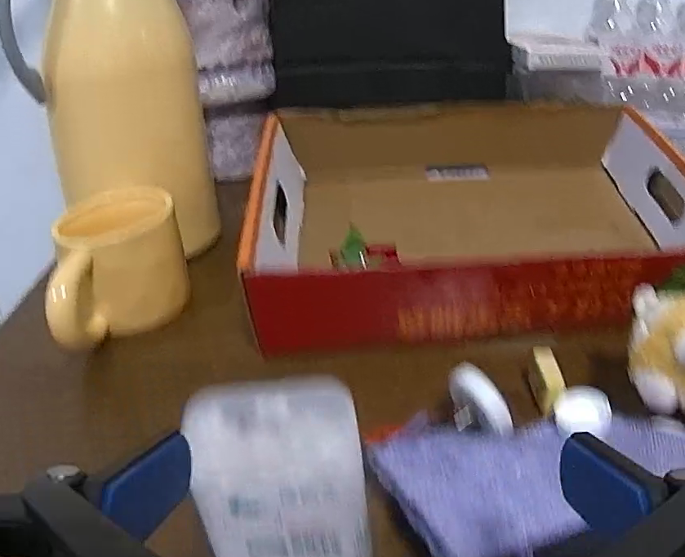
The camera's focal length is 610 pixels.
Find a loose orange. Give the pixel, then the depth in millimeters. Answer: I can't see the loose orange here.
In the actual world, the point at (423, 367) is how far from the box at (491, 310)? Tell me briefly. Answer: ~54 mm
